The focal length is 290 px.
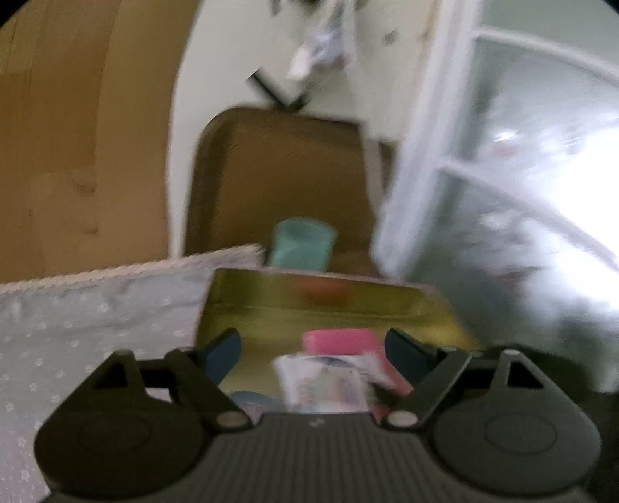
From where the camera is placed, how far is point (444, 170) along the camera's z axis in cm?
45.9

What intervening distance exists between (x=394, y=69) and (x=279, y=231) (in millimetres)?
397

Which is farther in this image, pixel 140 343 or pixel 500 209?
pixel 500 209

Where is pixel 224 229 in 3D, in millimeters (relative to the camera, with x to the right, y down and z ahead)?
(-130, -47, 394)

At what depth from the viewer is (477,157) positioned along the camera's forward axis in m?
0.407

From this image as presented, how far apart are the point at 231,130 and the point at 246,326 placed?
0.808 ft

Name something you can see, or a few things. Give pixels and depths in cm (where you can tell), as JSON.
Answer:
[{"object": "brown ribbed case", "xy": [279, 174], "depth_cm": 39.8}, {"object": "white printed packet", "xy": [321, 379], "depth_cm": 26.3}, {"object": "pink packet", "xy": [344, 341], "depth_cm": 32.8}, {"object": "glass door", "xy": [522, 232]}, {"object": "teal cup", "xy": [302, 248], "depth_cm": 42.3}, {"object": "wooden headboard", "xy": [77, 136]}]

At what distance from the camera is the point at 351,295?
0.403 m

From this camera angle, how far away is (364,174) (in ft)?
1.706

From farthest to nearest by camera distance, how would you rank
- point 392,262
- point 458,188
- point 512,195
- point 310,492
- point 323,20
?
point 392,262, point 458,188, point 512,195, point 323,20, point 310,492

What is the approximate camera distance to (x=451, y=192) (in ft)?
1.498

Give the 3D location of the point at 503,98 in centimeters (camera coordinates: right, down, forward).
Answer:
(31.0, -27.1, 34.4)

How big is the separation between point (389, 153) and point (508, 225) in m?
0.267

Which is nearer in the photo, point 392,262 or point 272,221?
point 272,221

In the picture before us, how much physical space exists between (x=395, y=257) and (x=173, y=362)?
0.534m

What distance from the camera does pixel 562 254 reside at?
12.54 inches

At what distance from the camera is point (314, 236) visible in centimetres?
43.3

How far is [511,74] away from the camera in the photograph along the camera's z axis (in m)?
0.319
